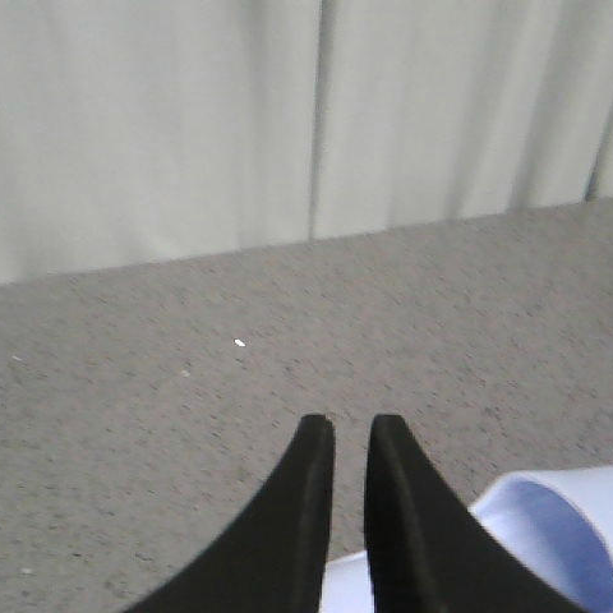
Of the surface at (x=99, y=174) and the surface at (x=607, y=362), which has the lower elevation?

surface at (x=607, y=362)

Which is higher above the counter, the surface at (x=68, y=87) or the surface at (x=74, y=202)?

surface at (x=68, y=87)

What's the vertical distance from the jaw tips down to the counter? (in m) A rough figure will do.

0.25

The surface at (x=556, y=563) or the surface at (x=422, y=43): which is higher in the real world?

surface at (x=422, y=43)

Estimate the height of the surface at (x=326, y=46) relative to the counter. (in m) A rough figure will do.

0.19

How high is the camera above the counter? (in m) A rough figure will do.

0.35

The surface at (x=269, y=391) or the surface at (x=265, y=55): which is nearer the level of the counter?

surface at (x=269, y=391)

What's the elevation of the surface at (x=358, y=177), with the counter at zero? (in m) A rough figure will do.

0.07

